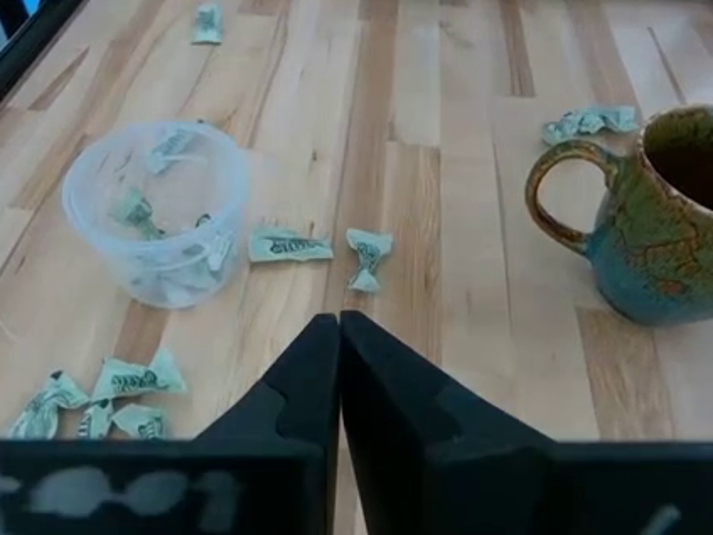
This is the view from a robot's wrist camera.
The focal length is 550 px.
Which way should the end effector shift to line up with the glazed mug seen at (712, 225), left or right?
Right, judging by the image.

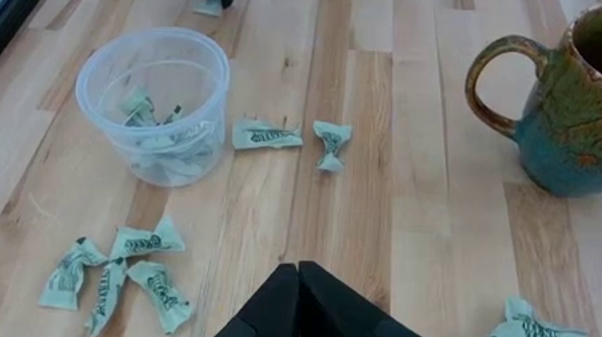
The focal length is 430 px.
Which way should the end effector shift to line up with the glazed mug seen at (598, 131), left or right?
Right, judging by the image.

